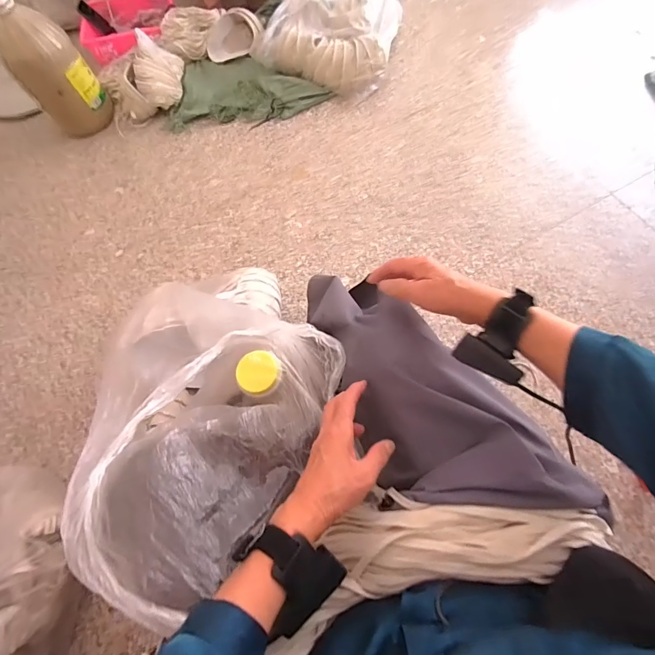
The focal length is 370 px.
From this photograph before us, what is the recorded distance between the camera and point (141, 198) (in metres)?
1.140

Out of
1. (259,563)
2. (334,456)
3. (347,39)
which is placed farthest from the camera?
(347,39)

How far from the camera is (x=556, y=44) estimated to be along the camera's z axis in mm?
1695

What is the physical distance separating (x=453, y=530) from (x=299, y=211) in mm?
939

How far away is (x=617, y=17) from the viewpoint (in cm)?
142.0

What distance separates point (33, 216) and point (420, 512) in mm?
1357

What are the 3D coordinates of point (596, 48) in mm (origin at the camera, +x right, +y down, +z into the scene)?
(1176, -1223, 1497)

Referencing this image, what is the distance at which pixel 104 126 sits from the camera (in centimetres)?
126.4

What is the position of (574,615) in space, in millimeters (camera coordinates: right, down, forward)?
(190, 220, 298)

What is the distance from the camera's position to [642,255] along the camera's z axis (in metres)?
0.965

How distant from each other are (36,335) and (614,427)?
122.0 centimetres

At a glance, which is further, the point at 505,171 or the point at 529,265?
the point at 505,171

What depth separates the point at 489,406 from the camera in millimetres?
422

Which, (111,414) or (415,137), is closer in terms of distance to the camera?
(111,414)

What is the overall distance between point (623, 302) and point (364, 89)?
104.7cm

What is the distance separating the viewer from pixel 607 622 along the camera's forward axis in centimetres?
29.7

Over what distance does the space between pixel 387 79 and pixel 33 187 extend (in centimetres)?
125.6

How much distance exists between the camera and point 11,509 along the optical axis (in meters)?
0.755

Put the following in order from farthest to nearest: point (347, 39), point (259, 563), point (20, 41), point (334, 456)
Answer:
point (347, 39)
point (20, 41)
point (334, 456)
point (259, 563)

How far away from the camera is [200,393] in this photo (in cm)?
56.6

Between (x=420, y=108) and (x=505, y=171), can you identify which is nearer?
(x=505, y=171)

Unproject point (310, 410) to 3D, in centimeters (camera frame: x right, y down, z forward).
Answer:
(-2.2, 10.3, 47.8)

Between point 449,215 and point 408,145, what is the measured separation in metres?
0.312
